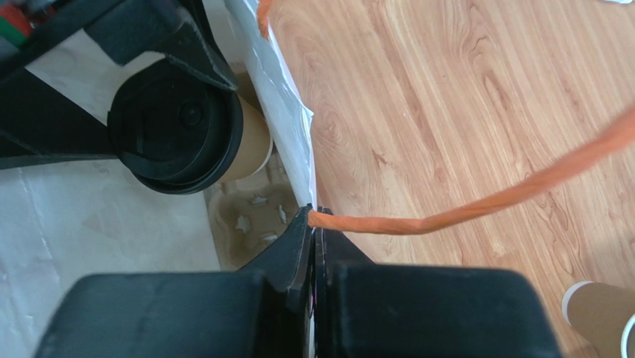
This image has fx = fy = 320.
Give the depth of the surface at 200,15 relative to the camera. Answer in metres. About 0.157 m from the camera.
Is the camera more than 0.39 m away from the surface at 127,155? no
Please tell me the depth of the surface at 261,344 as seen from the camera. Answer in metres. About 0.039 m.
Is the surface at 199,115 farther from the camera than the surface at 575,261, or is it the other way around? The surface at 575,261 is further away.
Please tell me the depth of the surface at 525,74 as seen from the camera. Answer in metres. The surface at 525,74 sits about 0.377 m away.
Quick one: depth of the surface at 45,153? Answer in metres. Roughly 0.150 m.
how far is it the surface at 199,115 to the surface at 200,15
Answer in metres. Best guess: 0.054 m.
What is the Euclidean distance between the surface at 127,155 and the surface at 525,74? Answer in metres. Best guess: 0.421 m.
